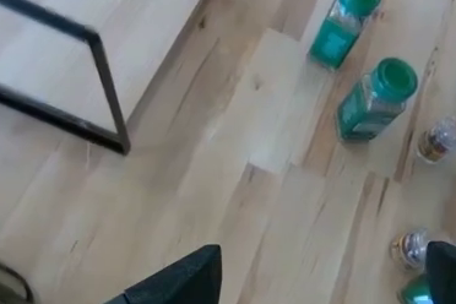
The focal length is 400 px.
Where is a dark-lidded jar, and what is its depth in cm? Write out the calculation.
Location: (358, 0)
Endpoints: (329, 12), (362, 29)
Size in the image = √((362 − 329)² + (29 − 12)²) = 37 px
Real size ≈ 3.9 cm
Distance = focal length × real size ÷ size in the image = 400 × 3.9 ÷ 37 = 42.2 cm
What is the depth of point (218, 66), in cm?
45.7
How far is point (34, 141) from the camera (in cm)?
37.9
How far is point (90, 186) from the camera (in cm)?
38.0
